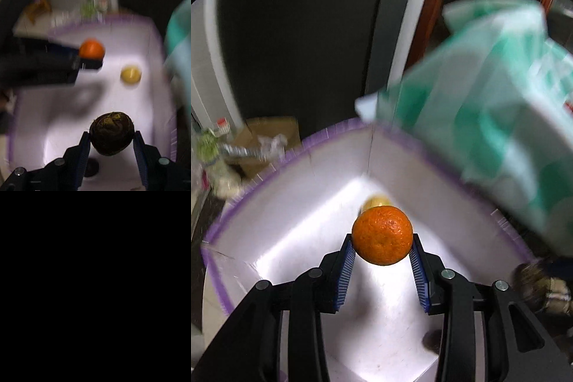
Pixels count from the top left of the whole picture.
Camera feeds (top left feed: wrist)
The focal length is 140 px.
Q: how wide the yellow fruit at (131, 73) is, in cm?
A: 4.9 cm.
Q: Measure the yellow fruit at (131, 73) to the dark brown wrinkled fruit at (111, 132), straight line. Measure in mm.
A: 214 mm.
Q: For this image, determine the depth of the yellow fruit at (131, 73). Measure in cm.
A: 30.0 cm.
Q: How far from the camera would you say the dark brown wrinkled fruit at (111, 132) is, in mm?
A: 109 mm.
